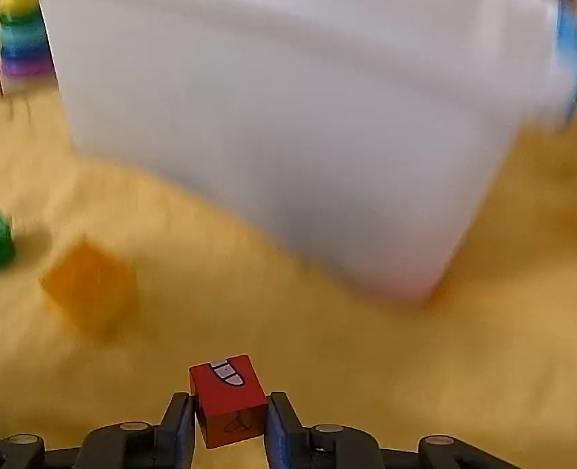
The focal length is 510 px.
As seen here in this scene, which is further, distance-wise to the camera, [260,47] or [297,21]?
[260,47]

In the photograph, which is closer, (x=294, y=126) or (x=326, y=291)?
(x=294, y=126)

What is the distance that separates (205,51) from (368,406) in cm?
16.0

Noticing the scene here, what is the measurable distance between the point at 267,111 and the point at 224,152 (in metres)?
0.037

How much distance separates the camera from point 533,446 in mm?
188

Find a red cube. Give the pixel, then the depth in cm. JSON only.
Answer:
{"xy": [228, 399], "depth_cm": 11.9}

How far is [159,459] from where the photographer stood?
0.284ft

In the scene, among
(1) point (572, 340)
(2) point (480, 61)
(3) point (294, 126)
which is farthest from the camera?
(1) point (572, 340)

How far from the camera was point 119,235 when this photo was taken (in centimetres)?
24.5

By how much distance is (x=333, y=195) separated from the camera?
0.715 ft

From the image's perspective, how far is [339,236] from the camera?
23.1cm

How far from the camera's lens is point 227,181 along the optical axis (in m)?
0.246

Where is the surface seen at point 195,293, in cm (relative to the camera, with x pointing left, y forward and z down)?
(4.2, 22.7, 2.7)

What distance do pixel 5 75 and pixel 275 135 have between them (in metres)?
0.270

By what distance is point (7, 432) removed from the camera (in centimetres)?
16.4

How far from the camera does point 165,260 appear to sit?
23.8 centimetres

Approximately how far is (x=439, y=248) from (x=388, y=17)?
101 millimetres

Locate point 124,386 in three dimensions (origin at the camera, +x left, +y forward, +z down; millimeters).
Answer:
(65, 188, 60)
